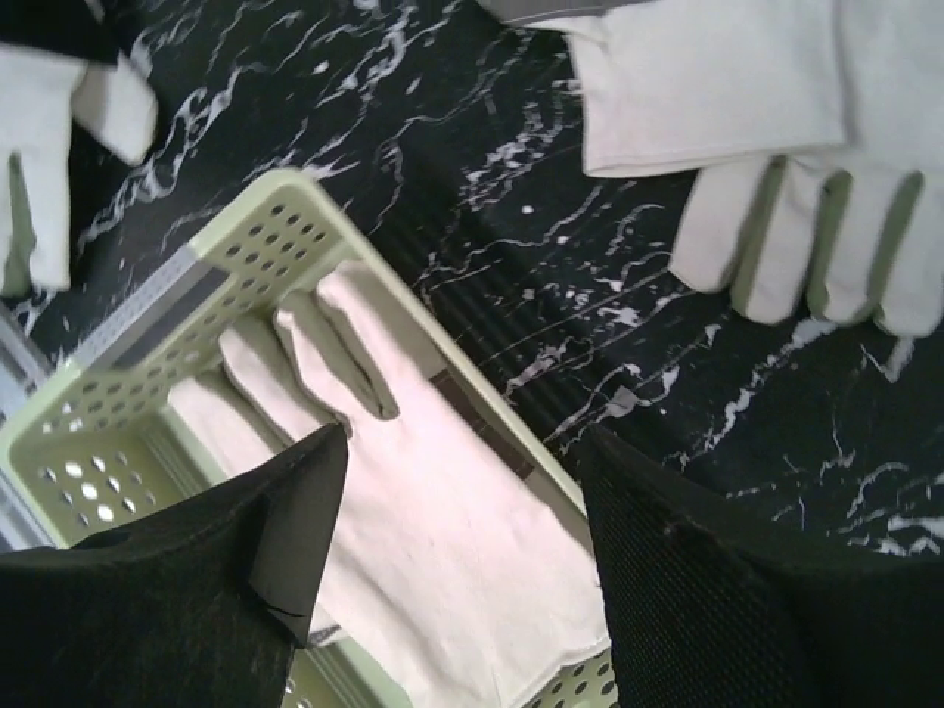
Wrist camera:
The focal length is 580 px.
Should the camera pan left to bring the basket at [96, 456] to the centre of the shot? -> yes
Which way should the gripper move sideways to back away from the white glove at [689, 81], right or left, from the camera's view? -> left
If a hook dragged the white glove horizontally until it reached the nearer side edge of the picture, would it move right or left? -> right
